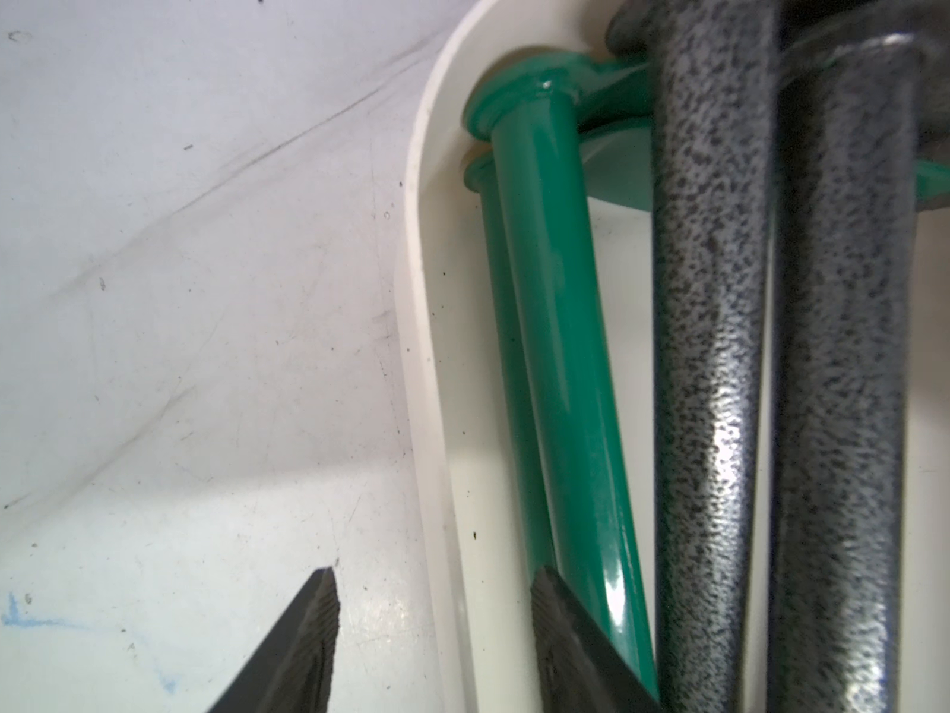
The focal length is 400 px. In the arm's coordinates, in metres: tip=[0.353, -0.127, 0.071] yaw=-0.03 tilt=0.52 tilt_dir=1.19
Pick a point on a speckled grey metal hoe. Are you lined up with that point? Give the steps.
Speckled grey metal hoe: pixel (715, 40)
Where the gripper would land: (387, 504)
Error right in the picture ≈ 0.048 m
Error up in the picture ≈ 0.103 m
Picture right, in the arm's axes = (cos(yaw), sin(yaw)) = (cos(-0.03), sin(-0.03)) = (1.000, -0.030)
Picture up, in the arm's axes = (-sin(yaw), cos(yaw)) = (0.030, 1.000)
Move = error right × picture right + error up × picture up = 0.048 × (1.000, -0.030) + 0.103 × (0.030, 1.000) = (0.051, 0.102) m
New position = tip + move = (0.353, -0.127) + (0.051, 0.102) = (0.404, -0.025) m
Length of the move = √(0.051² + 0.102²) = 0.114 m
Lined up (within 0.02 m)? 0.114 ≥ 0.02, so no
